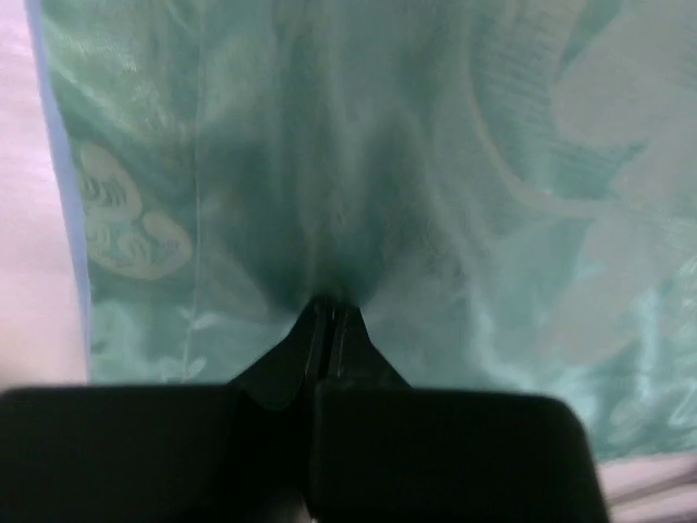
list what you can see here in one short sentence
there's a black gripper, a shiny green sheet with pale patterns, and a pale pinkish surface.
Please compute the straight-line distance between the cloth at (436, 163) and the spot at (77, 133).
9 centimeters.
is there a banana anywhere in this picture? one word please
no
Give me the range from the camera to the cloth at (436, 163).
12 centimeters.
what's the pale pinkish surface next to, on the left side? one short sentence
it's next to the shiny green patterned material.
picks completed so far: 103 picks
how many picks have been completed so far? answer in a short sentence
103 picks have been completed so far.
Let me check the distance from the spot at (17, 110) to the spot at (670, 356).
26 centimeters.
